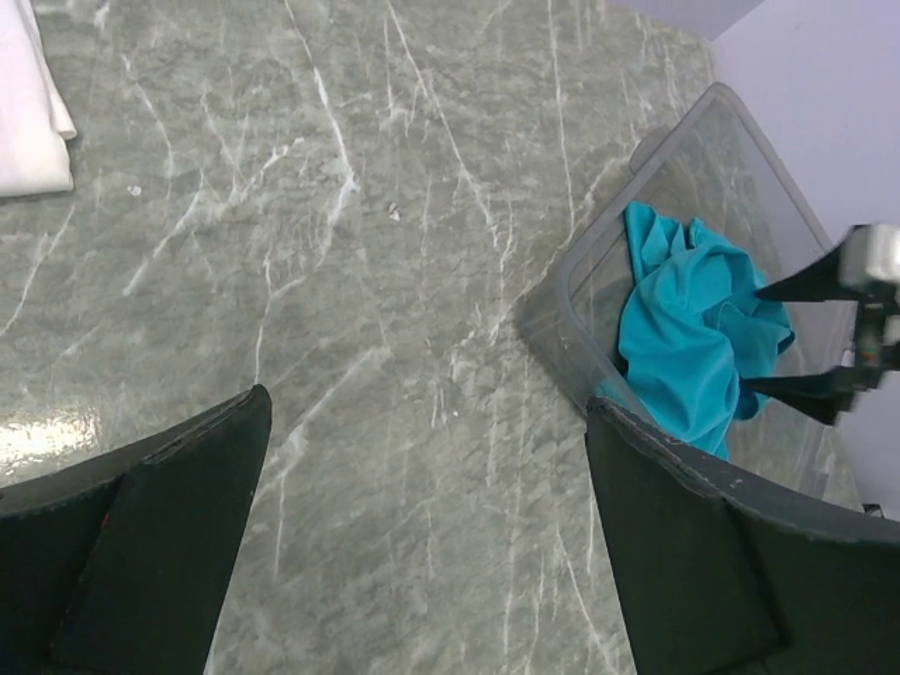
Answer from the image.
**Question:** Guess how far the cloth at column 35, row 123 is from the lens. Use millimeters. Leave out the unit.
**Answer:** 290

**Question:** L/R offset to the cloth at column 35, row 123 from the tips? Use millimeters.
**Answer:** left by 216

